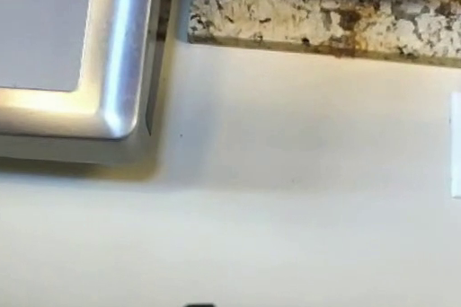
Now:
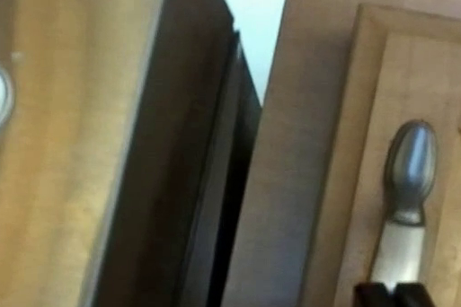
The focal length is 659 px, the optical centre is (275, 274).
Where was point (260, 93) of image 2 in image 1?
out of view
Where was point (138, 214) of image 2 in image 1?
out of view
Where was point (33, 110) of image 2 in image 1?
out of view
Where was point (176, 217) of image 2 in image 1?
out of view
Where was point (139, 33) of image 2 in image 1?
out of view
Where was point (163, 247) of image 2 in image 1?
out of view
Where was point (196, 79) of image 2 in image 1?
out of view
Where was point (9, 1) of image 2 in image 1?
out of view
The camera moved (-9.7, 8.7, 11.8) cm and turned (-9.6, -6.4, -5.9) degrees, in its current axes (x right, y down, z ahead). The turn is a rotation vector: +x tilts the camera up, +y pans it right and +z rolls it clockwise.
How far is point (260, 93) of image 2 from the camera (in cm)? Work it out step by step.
Same point in image 1: out of view, so can't triangulate
Estimated depth ≈ 24.8 cm
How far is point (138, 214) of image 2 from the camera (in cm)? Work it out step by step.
Same point in image 1: out of view, so can't triangulate
Estimated depth ≈ 14.0 cm
